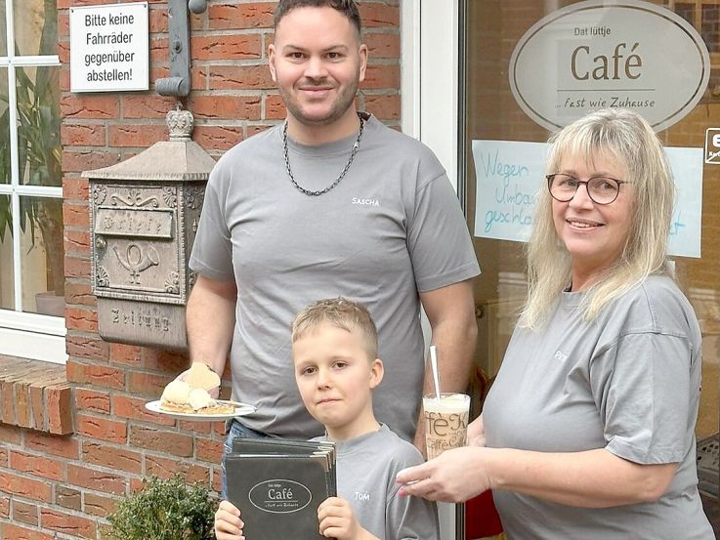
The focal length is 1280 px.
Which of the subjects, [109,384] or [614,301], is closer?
[614,301]

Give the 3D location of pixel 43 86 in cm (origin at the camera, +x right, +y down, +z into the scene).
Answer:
(-121, -70, 491)

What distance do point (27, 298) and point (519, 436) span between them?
122 inches

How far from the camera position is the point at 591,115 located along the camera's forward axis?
2.45m

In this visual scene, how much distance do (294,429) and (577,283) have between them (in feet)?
3.07

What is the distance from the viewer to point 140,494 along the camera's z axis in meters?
3.79

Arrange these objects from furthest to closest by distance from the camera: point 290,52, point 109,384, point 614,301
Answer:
1. point 109,384
2. point 290,52
3. point 614,301

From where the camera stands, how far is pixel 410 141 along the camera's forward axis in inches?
127

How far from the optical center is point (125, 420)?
4429 mm

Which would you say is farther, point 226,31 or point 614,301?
point 226,31

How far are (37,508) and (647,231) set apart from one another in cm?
309

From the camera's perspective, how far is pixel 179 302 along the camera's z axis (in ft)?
12.7

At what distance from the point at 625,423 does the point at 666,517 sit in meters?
0.25

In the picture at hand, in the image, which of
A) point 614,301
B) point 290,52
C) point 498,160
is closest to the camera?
point 614,301

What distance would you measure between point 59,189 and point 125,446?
41.3 inches

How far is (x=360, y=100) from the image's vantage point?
12.4 ft

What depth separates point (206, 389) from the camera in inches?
122

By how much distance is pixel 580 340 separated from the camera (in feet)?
7.88

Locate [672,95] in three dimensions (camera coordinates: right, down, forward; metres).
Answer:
(0.81, -0.45, 3.29)

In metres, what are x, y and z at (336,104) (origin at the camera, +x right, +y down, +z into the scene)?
(-0.06, -0.40, 3.08)

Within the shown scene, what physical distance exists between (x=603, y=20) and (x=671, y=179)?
1126mm

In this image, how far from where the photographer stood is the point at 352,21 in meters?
3.10

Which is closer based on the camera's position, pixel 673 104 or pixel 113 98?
pixel 673 104
